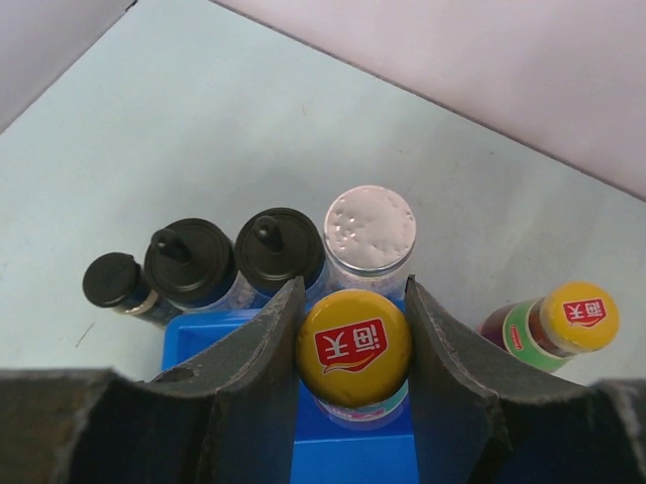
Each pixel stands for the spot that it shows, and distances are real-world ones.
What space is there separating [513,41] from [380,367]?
34.6cm

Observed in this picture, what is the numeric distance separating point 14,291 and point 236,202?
23.0 centimetres

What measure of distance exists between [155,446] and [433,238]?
390 millimetres

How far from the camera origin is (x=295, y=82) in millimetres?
497

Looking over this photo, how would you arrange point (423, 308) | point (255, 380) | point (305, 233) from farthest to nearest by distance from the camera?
point (305, 233) → point (423, 308) → point (255, 380)

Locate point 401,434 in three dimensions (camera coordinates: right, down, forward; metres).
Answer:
(0.056, 0.137, 0.306)

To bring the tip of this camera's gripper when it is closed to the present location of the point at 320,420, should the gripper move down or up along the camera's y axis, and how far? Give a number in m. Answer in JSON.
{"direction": "down", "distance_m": 0.126}

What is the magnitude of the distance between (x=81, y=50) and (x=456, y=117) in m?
0.500

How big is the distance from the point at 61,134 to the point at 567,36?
1.702 feet

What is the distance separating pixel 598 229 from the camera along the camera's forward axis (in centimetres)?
39.4

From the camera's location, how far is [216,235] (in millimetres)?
321

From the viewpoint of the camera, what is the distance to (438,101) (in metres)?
0.471

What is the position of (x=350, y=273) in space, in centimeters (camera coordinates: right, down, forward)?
(1.8, 2.0, 27.0)

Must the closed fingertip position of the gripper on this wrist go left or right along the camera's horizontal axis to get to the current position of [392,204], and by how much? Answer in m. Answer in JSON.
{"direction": "right", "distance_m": 0.032}

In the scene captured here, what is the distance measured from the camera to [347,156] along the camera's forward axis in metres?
0.454

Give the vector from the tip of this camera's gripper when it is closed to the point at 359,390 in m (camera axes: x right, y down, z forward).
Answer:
(-0.002, 0.022, -0.035)

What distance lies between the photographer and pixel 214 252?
31.4 centimetres

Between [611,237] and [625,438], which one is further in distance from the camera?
[611,237]

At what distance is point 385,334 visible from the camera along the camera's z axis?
0.117 meters

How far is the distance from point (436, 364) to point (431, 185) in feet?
1.198

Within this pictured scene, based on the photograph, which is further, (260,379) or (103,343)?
(103,343)

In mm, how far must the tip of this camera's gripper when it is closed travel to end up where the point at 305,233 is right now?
164

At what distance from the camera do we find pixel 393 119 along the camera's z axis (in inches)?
18.25

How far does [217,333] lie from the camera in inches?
12.99

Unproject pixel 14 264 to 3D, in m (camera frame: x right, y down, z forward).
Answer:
(-0.306, 0.023, 0.457)

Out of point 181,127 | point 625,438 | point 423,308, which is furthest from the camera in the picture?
point 181,127

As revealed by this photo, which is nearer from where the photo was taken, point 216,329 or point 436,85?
point 216,329
